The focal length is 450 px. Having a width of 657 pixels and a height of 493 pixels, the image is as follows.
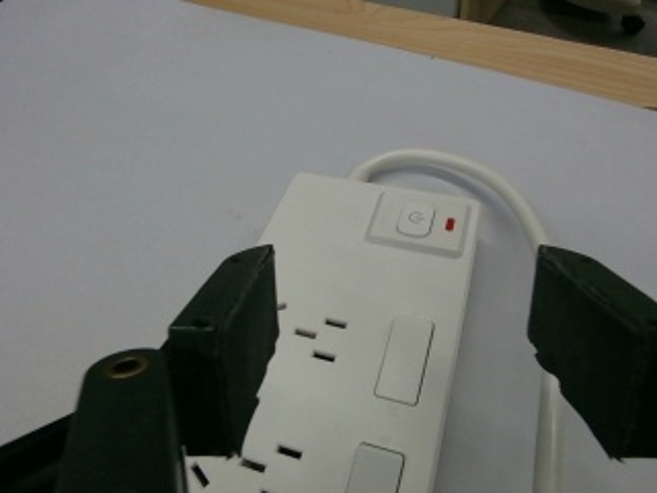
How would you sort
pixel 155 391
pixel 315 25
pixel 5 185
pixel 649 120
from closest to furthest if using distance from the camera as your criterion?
pixel 155 391
pixel 649 120
pixel 5 185
pixel 315 25

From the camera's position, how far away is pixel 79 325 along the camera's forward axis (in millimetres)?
200

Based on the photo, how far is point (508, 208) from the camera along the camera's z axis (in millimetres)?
209

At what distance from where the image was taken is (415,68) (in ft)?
0.951

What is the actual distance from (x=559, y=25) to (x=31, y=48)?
5.315 ft

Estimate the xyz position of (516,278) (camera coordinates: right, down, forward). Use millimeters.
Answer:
(81, 14, 185)

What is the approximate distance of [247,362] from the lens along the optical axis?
0.079m

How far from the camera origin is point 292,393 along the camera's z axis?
14.3 centimetres

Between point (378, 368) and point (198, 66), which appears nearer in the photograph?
point (378, 368)

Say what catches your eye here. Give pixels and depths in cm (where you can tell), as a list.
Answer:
- power strip [382,298]: 15.9 cm
- red light [450,220]: 17.5 cm
- cable [465,171]

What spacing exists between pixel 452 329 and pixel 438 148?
0.124 meters

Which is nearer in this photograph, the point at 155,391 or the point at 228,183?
the point at 155,391

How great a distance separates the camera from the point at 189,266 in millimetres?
213

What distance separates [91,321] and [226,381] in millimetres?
157

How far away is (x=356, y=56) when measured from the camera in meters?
0.309

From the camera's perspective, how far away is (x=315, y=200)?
0.638 feet

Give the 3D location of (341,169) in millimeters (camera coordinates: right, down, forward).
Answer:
(8, -41, 240)
